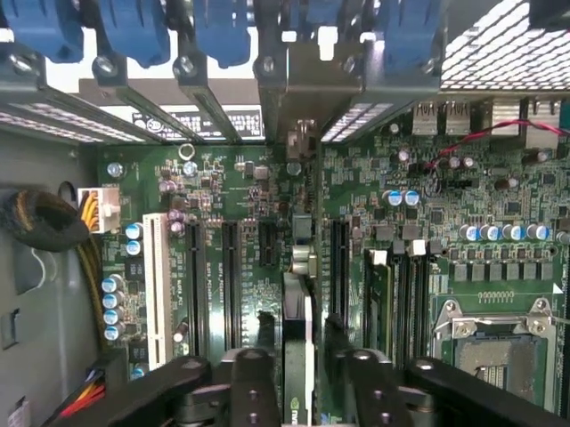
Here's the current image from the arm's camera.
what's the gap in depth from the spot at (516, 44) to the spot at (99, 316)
That's about 91 mm.
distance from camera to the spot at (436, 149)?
Roughly 199 mm.
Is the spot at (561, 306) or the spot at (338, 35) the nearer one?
It's the spot at (338, 35).
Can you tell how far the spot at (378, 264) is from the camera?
186 mm, roughly.
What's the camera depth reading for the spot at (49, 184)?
The camera is 163 mm from the spot at (49, 184).
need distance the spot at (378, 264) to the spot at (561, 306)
It's about 124 mm.
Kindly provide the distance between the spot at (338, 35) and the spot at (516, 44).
The distance is about 63 mm.
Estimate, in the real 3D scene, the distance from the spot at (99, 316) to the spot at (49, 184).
~80 mm
